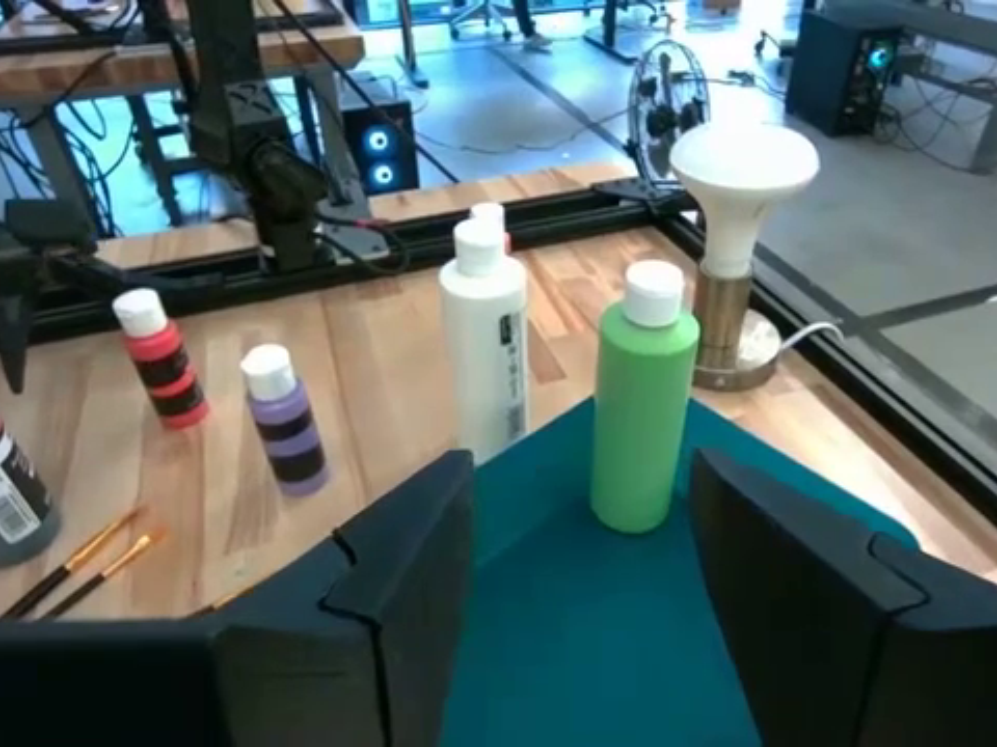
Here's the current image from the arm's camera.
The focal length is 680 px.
**Question:** If the wrist turned the camera away from the green bottle located at column 649, row 328, would it be turning right or left?
**Answer:** Left.

**Question:** Starting at the green bottle located at column 649, row 328 in the picture, which direction, right or left, leads horizontally to the white bottle located at column 482, row 279?
**Answer:** Left.

